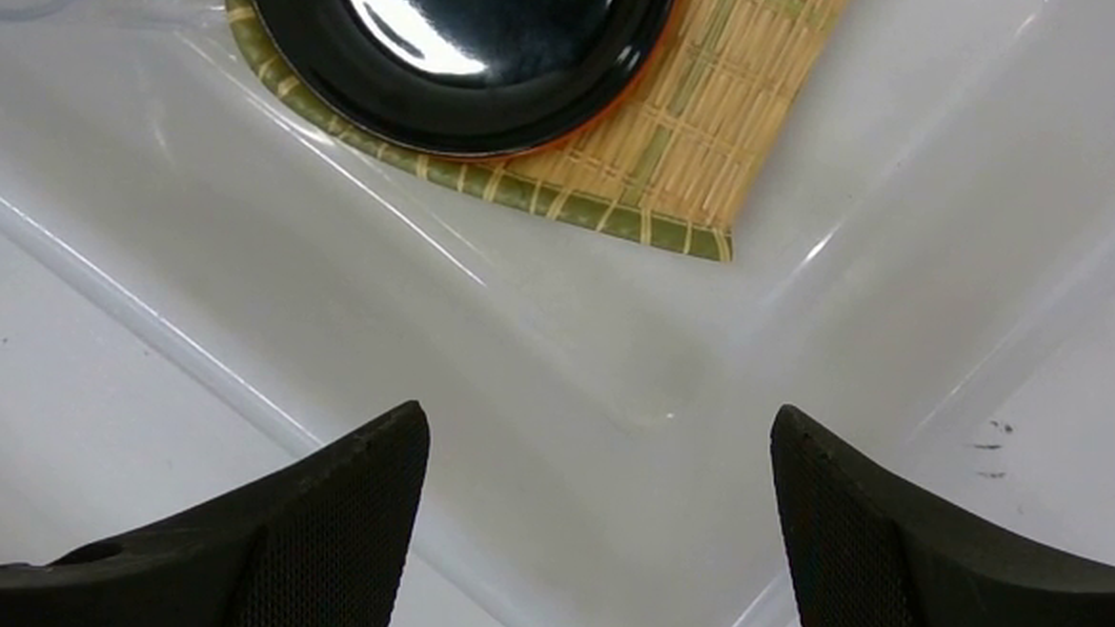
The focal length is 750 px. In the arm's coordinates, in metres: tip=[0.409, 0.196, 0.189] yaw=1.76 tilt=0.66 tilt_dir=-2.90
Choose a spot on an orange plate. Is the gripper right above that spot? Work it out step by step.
Orange plate: pixel (477, 16)
Going straight down, the gripper lands at: (633, 287)
Error right in the picture ≈ -0.052 m
Error up in the picture ≈ 0.100 m
Picture right, in the arm's axes = (cos(yaw), sin(yaw)) = (cos(1.76), sin(1.76)) = (-0.188, 0.982)
Picture up, in the arm's axes = (-sin(yaw), cos(yaw)) = (-0.982, -0.188)
Move = error right * picture right + error up * picture up = -0.052 * (-0.188, 0.982) + 0.100 * (-0.982, -0.188) = (-0.088, -0.070) m
Goal = tip + move = (0.409, 0.196) + (-0.088, -0.070) = (0.321, 0.126) m
Distance to move = sqrt((-0.088)^2 + (-0.070)^2) = 0.112 m
Lined up (within 0.02 m)? 0.112 >= 0.02, so no
